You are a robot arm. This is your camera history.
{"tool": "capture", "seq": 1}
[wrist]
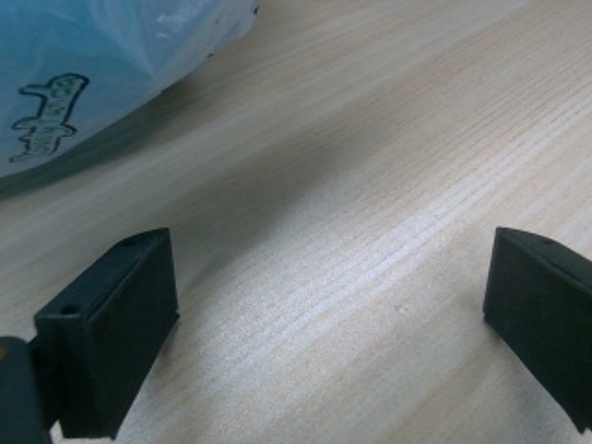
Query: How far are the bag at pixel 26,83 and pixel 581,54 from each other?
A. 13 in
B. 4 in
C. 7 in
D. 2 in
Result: C
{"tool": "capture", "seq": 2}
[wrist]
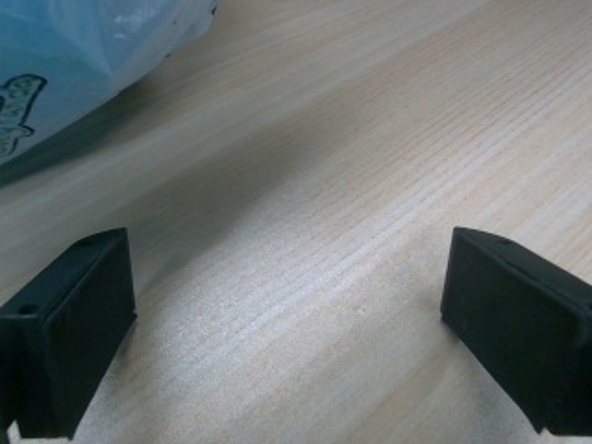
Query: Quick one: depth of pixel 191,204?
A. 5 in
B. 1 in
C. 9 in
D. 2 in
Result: A
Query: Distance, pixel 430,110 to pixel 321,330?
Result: 3 in
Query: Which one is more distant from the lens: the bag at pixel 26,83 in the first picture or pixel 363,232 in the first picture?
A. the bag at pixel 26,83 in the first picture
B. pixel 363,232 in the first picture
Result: B
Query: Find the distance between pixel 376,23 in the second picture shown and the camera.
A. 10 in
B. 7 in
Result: B
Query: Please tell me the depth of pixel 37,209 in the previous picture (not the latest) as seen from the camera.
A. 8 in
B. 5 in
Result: B
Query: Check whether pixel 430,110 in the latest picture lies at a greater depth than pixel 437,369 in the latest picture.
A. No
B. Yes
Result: B
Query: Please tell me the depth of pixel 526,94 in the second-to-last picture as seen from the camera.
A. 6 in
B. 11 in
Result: A
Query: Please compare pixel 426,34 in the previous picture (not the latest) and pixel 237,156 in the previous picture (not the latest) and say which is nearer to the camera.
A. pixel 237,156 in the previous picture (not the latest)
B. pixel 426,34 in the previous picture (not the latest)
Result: A
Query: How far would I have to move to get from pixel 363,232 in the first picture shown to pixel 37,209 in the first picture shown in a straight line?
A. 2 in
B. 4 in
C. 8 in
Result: B
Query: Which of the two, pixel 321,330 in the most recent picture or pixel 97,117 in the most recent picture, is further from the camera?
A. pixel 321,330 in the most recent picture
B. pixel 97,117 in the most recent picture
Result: B
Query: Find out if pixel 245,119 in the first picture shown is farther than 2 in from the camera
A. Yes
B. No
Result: A
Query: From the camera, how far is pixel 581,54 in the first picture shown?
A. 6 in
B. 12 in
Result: A
